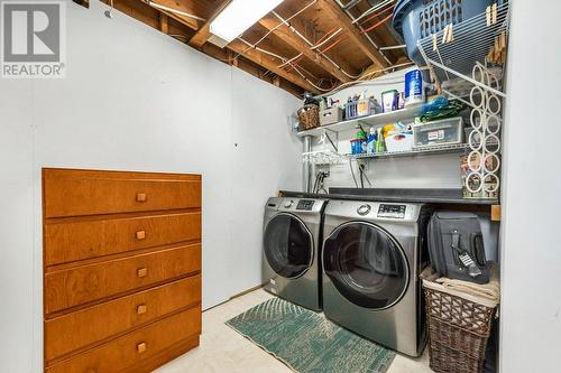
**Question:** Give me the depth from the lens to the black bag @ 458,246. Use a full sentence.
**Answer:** The depth of the black bag @ 458,246 is 1.43 meters.

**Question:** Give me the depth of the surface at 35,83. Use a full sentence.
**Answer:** The depth of the surface at 35,83 is 1.39 meters.

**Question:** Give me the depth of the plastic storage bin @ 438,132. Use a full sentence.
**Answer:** The depth of the plastic storage bin @ 438,132 is 1.88 meters.

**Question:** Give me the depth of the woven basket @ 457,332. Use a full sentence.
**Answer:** The depth of the woven basket @ 457,332 is 1.42 meters.

